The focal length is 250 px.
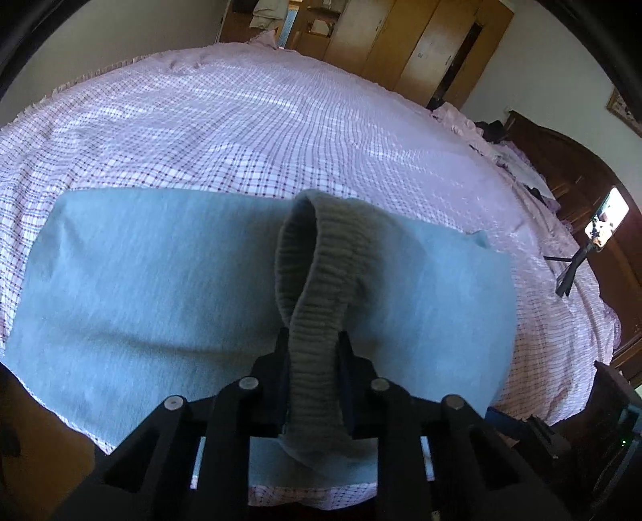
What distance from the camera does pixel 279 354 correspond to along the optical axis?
9.6 centimetres

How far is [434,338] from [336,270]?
0.286ft

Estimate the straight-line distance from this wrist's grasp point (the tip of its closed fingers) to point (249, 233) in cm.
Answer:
6.7

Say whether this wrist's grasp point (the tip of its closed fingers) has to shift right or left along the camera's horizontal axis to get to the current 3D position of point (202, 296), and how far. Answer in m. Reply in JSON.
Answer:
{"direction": "left", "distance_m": 0.054}

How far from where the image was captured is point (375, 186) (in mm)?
216

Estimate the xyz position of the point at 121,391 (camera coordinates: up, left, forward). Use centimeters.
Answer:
(-5.9, 9.6, 8.6)

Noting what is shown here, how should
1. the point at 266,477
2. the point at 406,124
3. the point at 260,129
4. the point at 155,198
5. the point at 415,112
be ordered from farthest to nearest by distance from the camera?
the point at 415,112 → the point at 406,124 → the point at 260,129 → the point at 155,198 → the point at 266,477

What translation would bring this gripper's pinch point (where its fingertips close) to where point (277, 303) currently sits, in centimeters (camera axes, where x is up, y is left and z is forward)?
(2.1, 1.6, -1.4)

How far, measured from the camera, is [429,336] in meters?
0.140

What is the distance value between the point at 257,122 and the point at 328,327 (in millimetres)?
236

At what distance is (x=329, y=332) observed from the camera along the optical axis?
4.19 inches

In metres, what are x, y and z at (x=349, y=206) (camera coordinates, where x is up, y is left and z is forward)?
(0.033, -0.019, 0.114)

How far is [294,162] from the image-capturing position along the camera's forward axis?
7.57 inches

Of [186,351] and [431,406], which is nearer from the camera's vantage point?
[431,406]

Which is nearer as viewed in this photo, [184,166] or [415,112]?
[184,166]

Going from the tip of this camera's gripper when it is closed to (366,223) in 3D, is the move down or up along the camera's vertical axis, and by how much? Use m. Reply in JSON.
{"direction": "up", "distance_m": 0.059}

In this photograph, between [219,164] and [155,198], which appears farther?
[219,164]

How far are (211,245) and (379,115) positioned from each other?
47.5cm

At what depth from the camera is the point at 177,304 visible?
111 millimetres

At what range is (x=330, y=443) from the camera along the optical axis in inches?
3.71

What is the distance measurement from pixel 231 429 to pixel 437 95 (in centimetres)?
280.0

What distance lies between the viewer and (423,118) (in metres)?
0.691

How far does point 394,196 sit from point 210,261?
0.577 ft

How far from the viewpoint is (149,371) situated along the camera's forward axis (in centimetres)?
9.6

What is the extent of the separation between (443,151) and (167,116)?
537 millimetres

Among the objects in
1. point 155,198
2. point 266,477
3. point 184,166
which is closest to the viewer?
point 266,477

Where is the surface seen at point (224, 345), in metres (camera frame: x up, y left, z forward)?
(-0.034, 0.042, 0.111)
